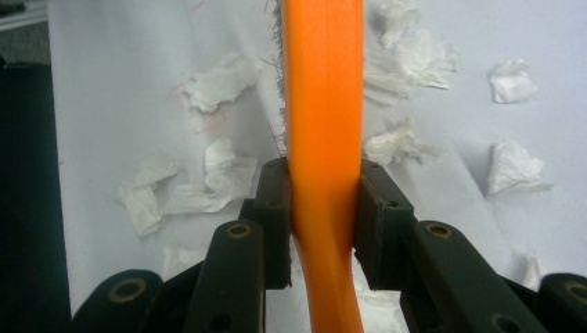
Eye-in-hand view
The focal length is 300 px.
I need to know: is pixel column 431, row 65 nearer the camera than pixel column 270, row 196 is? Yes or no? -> no
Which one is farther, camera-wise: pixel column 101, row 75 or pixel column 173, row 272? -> pixel column 101, row 75
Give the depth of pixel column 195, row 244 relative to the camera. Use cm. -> 18.4 cm
